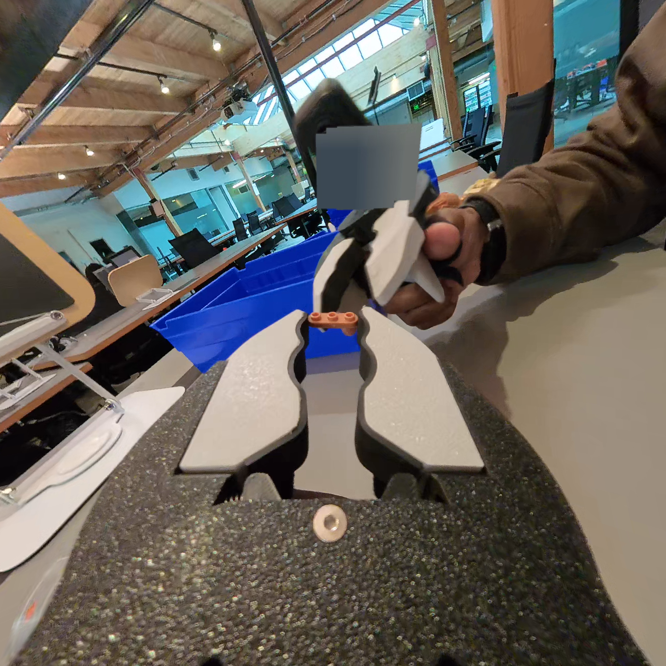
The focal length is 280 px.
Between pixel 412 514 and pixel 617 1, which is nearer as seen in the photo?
pixel 412 514

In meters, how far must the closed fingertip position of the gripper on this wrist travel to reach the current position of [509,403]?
0.151

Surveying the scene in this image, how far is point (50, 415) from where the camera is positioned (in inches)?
50.26

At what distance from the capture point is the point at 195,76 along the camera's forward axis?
179.73 inches

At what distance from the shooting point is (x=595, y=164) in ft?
0.877

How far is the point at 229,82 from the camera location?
495.0cm

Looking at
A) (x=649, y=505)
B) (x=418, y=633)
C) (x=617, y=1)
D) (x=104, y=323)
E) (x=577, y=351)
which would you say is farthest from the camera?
(x=617, y=1)

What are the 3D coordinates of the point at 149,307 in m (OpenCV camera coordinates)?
(-1.151, -0.160, 1.755)

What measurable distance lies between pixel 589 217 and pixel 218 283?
51.1 centimetres

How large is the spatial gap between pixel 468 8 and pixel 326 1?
256.4 cm

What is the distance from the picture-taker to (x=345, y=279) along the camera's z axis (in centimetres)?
19.1

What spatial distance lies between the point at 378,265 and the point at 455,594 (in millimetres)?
127

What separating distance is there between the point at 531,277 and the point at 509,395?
18.6 centimetres

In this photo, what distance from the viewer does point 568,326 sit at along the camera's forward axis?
0.239 m

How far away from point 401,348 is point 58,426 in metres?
2.426

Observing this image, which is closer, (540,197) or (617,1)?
(540,197)

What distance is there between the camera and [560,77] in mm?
3640

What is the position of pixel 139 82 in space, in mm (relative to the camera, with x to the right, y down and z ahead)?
(-3012, -3915, 4359)

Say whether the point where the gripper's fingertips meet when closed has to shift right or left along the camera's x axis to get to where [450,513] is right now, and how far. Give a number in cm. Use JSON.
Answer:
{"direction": "right", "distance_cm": 2.2}

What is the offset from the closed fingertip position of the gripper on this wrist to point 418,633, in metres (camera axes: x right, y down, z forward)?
(0.012, 0.051, -0.106)

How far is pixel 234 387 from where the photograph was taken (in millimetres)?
83

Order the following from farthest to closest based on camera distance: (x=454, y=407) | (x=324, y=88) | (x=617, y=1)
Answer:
1. (x=617, y=1)
2. (x=324, y=88)
3. (x=454, y=407)

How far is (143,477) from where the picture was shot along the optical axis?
6.1 cm

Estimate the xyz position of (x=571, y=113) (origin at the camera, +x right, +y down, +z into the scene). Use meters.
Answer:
(3.200, -2.940, 3.750)

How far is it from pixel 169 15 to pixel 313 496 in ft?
18.363

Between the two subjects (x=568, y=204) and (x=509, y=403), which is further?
(x=568, y=204)

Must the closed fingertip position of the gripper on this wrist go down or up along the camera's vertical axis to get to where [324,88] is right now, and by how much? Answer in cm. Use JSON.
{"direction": "up", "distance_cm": 15.4}
